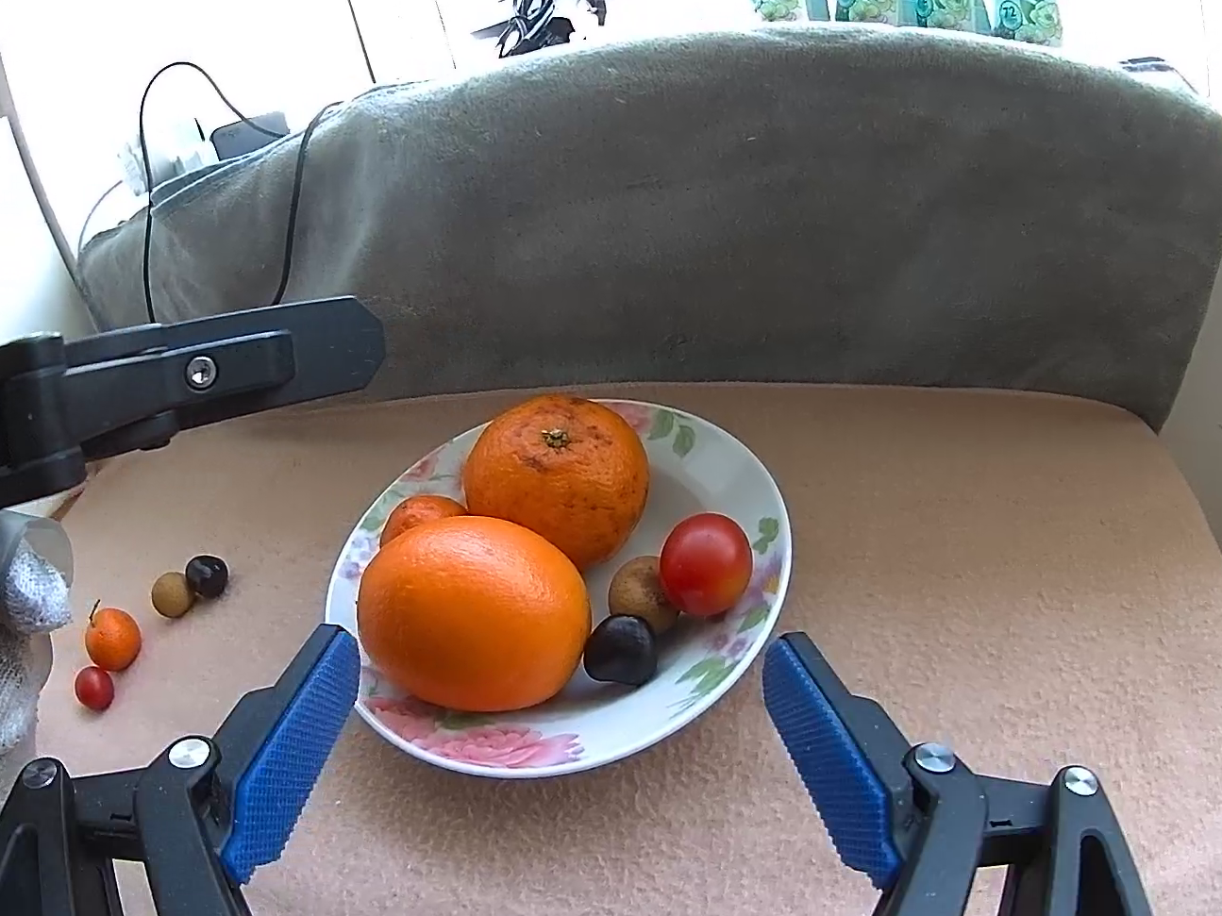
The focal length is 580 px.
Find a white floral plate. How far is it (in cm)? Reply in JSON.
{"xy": [592, 724], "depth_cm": 16.6}
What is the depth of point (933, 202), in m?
0.188
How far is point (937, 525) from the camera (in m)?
0.203
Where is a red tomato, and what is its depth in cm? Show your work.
Pixel: (707, 554)
Edges: (706, 513), (706, 616)
Size in the image = 616 - 513 = 103 px
Actual size ≈ 3.3 cm
Depth = focal length * actual size / size in the image = 580 * 3.3 / 103 = 18.6 cm
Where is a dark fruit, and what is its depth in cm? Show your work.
Pixel: (624, 643)
Edges: (584, 650), (656, 650)
Size in the image = 656 - 584 = 72 px
Actual size ≈ 2.3 cm
Depth = focal length * actual size / size in the image = 580 * 2.3 / 72 = 18.5 cm
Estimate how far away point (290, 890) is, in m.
0.151
